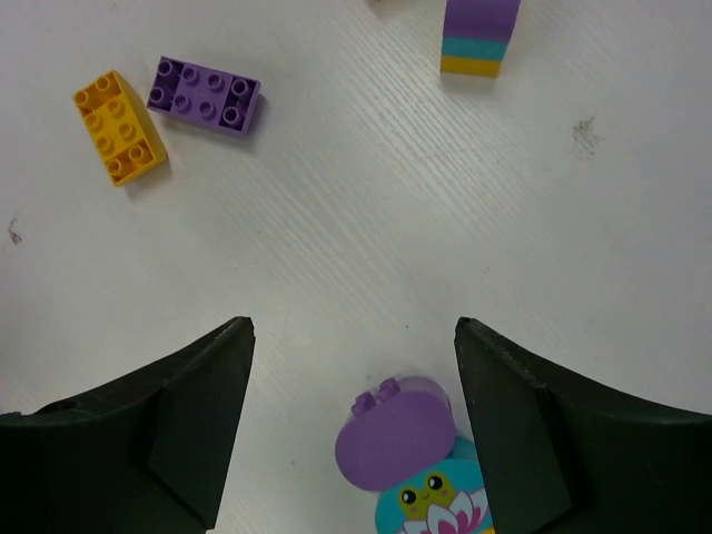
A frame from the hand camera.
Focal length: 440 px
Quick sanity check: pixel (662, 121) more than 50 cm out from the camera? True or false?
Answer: False.
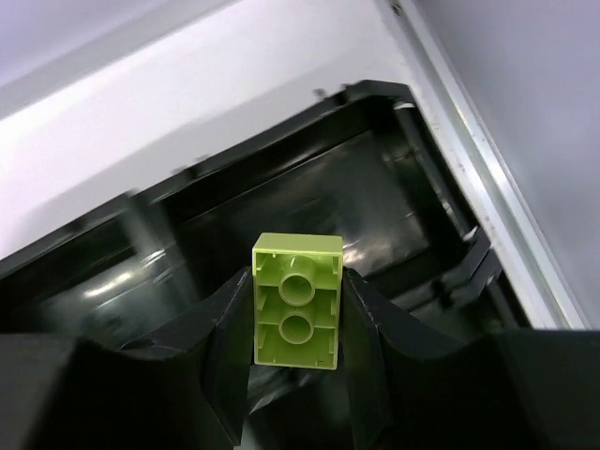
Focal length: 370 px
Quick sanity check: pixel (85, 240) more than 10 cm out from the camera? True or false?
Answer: True.
